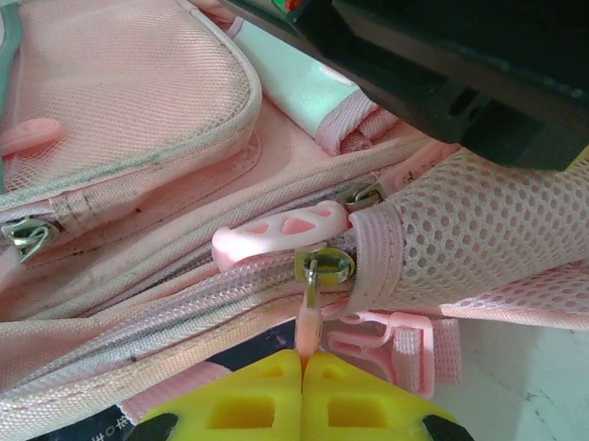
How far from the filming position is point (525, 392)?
0.12 metres

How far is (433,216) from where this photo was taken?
0.289 ft

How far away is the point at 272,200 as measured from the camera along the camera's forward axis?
11.2 centimetres

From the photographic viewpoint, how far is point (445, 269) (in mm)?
90

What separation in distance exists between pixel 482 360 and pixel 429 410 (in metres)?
0.08

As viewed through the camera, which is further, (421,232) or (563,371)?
(563,371)

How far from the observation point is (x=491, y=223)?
0.09 metres

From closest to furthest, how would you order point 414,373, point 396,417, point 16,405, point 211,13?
1. point 396,417
2. point 16,405
3. point 414,373
4. point 211,13

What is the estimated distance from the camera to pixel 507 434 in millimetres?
119

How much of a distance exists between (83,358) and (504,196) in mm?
103

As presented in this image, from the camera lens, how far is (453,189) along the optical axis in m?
0.09

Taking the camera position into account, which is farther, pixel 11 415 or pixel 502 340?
pixel 502 340

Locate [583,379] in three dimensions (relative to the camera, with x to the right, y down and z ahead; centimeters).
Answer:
(9.2, 5.1, 12.4)

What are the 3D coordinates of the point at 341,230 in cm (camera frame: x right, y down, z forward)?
(1.1, 0.2, 9.3)

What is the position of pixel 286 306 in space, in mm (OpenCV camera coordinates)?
(-2, 21, 96)

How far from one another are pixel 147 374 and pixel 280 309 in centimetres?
3.4

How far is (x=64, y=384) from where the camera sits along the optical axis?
0.288ft

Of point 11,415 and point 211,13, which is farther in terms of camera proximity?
point 211,13

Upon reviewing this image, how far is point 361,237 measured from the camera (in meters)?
0.09

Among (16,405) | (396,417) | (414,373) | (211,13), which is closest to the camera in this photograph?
(396,417)

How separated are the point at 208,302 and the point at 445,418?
54 mm

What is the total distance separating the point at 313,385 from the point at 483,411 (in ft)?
0.27
